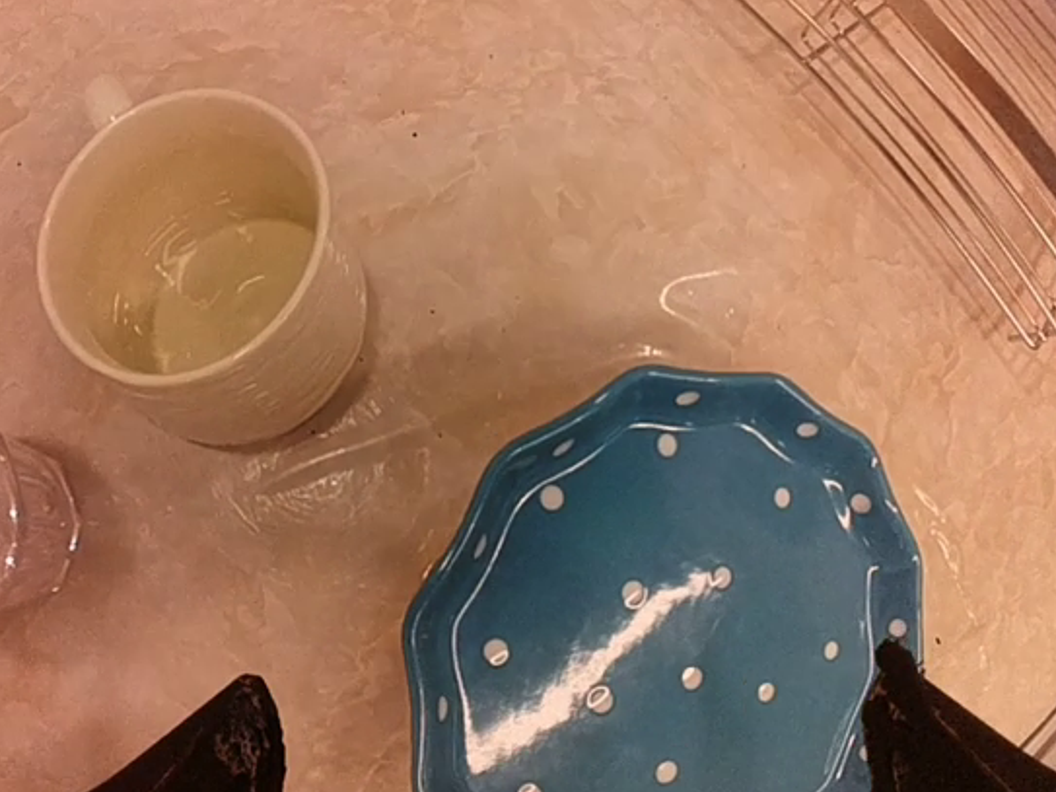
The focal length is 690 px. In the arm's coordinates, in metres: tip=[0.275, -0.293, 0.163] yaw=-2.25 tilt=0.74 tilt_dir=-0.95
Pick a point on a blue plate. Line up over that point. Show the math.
Blue plate: at (679, 569)
Where the gripper would land: (489, 638)
Offset right in the image: about 0.062 m
Offset up in the image: about 0.018 m
Image right, in the arm's axes = (cos(yaw), sin(yaw)) = (cos(-2.25), sin(-2.25)) = (-0.628, -0.778)
Image up, in the arm's axes = (-sin(yaw), cos(yaw)) = (0.778, -0.628)
Move = offset right * image right + offset up * image up = 0.062 * (-0.628, -0.778) + 0.018 * (0.778, -0.628) = (-0.025, -0.060) m
Target = tip + move = (0.275, -0.293) + (-0.025, -0.060) = (0.250, -0.353) m
Distance to move = sqrt((-0.025)^2 + (-0.060)^2) = 0.065 m
Lined up before moving (within 0.02 m)? 0.065 >= 0.02, so no
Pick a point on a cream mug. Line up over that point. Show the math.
Cream mug: at (199, 285)
Where the gripper would land: (489, 638)
Offset right in the image: about -0.108 m
Offset up in the image: about 0.121 m
Image right, in the arm's axes = (cos(yaw), sin(yaw)) = (cos(-2.25), sin(-2.25)) = (-0.628, -0.778)
Image up, in the arm's axes = (-sin(yaw), cos(yaw)) = (0.778, -0.628)
Move = offset right * image right + offset up * image up = -0.108 * (-0.628, -0.778) + 0.121 * (0.778, -0.628) = (0.162, 0.008) m
Target = tip + move = (0.275, -0.293) + (0.162, 0.008) = (0.437, -0.285) m
Distance to move = sqrt(0.162^2 + 0.008^2) = 0.162 m
Lined up before moving (within 0.02 m)? 0.162 >= 0.02, so no
